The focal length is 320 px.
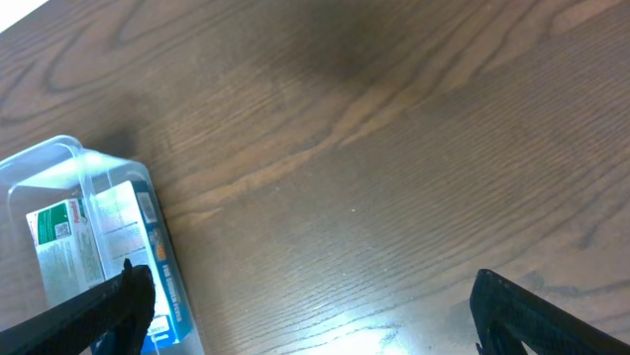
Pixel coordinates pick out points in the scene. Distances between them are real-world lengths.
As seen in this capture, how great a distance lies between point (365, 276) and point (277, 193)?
11.9 cm

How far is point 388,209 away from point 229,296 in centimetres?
18.8

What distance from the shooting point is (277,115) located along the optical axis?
0.337m

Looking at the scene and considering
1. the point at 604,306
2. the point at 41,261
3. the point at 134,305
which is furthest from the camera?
the point at 41,261

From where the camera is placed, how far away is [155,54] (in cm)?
36.9

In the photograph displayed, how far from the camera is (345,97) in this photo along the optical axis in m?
0.325

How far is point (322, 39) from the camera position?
0.333 meters

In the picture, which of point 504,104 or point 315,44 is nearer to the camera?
point 504,104

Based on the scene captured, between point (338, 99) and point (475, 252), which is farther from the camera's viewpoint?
point (338, 99)

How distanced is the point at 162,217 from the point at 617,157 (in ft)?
1.446

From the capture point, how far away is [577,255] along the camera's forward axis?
0.279 meters

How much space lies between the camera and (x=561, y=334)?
6.3 centimetres

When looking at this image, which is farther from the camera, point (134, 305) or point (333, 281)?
point (333, 281)

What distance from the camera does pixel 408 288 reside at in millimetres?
303

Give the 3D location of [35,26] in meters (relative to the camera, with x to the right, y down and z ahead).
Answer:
(-0.358, -0.193, 0.403)

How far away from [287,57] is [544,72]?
0.245m

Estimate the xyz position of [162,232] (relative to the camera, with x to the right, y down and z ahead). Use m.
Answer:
(-0.161, 0.058, 0.337)

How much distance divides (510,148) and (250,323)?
12.04 inches

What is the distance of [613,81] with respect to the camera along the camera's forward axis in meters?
0.282

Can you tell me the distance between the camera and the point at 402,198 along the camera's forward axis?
30.9 cm

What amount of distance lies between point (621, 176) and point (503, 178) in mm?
93

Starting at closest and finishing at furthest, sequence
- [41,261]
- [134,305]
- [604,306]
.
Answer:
[134,305] → [604,306] → [41,261]

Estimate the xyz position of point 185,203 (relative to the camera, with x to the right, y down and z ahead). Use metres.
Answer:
(-0.142, 0.029, 0.351)
